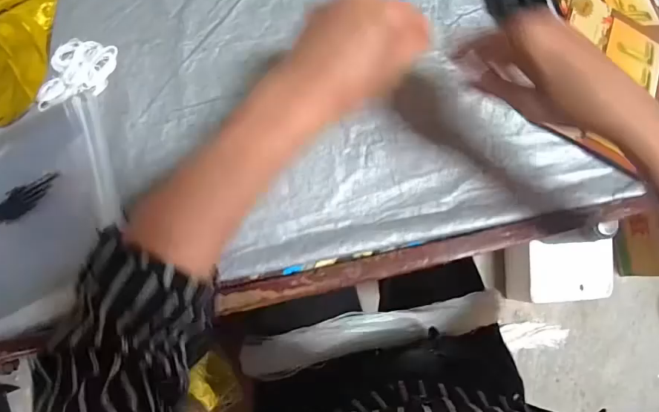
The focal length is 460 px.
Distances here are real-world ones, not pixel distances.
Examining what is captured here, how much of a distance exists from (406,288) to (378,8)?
1.423 ft

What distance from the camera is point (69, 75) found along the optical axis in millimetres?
435

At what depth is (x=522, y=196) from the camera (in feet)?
1.37

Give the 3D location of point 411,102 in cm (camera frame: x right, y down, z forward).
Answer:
(7.9, -10.3, 43.7)

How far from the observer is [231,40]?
1.488 feet

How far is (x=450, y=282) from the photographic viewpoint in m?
0.61

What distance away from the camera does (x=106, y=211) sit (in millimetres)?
407

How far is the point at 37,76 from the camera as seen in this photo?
44.5 centimetres

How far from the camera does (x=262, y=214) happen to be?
0.42 m

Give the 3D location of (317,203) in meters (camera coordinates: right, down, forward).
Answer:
(-0.011, -0.002, 0.424)

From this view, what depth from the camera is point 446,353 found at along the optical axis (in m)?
0.46

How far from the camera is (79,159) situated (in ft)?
1.35

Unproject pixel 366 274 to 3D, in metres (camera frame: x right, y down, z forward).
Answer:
(0.033, 0.060, 0.399)
